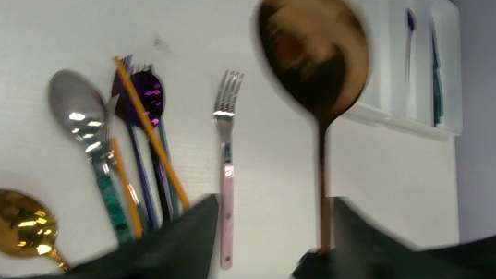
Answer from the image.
Prompt: Would the hand remain short of the silver fork near <233, 78> following a 10 centimeters forward move along its axis?
Response: Yes

Prompt: Forward distance along the gripper's axis, fingertips to the gold spoon near <26, 224>? Roughly is fine. Reply in plain English.
Response: The along-axis distance from the fingertips to the gold spoon near <26, 224> works out to 5 centimeters.

Prompt: What distance is the silver spoon near <77, 105> from the robot's fingertips? Roughly is fine. Reply in plain English.
Response: Right now, the silver spoon near <77, 105> is 24 centimeters from the gripper tips.

